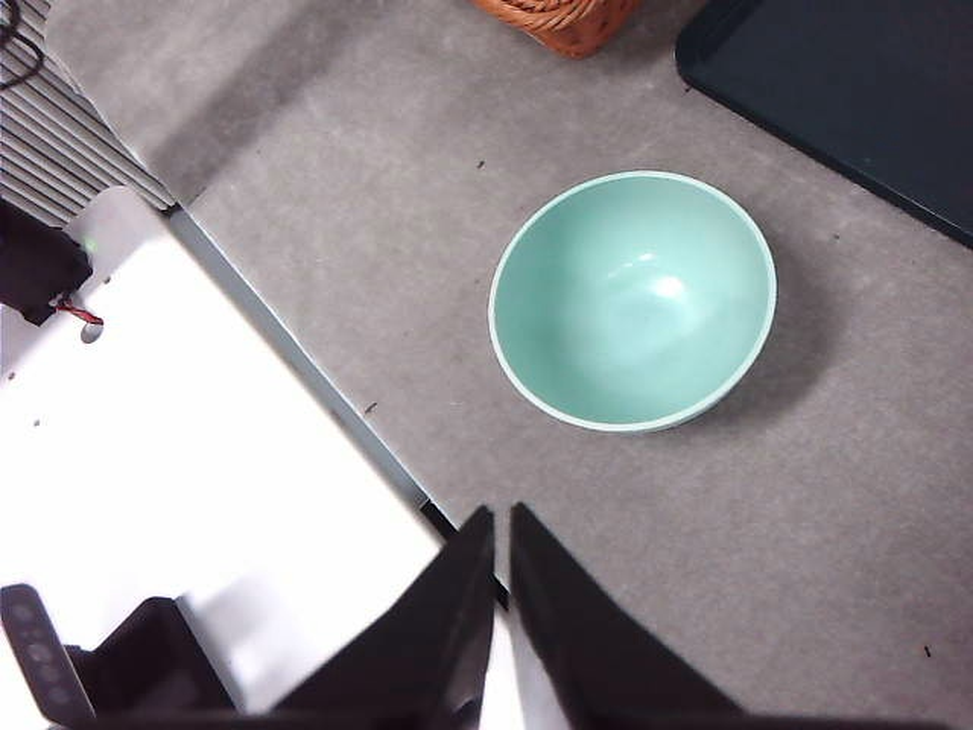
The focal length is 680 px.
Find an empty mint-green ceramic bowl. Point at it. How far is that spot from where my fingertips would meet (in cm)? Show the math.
Where the fingertips would meet: pixel (504, 527), depth ≈ 12.3 cm
Empty mint-green ceramic bowl: pixel (636, 300), depth ≈ 34.4 cm
Forward = object depth - fingertip depth = 34.4 - 12.3 = 22.1 cm
Right of the fingertips ≈ 6.8 cm
Down from the fingertips ≈ -6.1 cm
Total distance = sqrt(forward^2 + right^2 + down^2) = sqrt(22.1^2 + 6.8^2 + (-6.1)^2) = 23.9 cm
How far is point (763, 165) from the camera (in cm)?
34.9
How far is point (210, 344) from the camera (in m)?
0.430
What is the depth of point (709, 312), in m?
0.325
